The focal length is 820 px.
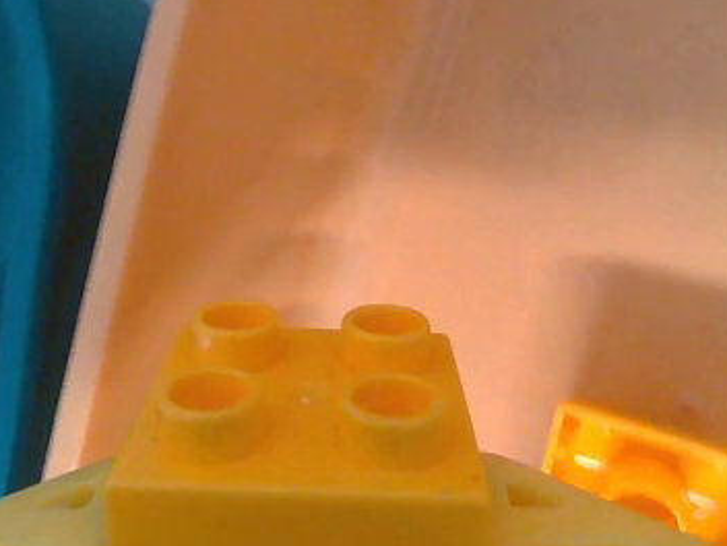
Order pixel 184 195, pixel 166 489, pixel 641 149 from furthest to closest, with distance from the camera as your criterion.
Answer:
pixel 641 149
pixel 184 195
pixel 166 489

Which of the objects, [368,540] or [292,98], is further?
[292,98]

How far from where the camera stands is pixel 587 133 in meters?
0.148

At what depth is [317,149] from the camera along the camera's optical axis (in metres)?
0.144

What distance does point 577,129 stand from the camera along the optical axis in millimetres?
148

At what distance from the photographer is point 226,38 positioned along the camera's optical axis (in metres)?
0.111

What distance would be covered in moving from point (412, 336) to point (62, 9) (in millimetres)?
77

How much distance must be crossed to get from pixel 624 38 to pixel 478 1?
27 mm

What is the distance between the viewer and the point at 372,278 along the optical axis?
0.538 ft

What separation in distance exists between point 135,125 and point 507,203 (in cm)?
7.5

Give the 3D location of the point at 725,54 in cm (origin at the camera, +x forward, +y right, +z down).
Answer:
(13.8, 6.1, -3.7)

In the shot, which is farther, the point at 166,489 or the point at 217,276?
the point at 217,276

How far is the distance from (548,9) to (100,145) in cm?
8.3

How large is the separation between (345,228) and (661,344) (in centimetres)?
6.1

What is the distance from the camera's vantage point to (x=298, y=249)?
15.2 centimetres

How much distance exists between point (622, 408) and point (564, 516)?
0.078m

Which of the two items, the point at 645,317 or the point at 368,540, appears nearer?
the point at 368,540

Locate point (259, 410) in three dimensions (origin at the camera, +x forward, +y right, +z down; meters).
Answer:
(0.073, -0.009, 0.012)

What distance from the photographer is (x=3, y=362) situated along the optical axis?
0.396 feet

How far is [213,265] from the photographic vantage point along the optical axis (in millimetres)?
130

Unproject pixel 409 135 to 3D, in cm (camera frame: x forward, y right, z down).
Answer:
(15.7, 0.9, -2.7)

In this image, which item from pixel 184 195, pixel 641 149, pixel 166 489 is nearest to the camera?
pixel 166 489

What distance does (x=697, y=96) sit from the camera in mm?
141
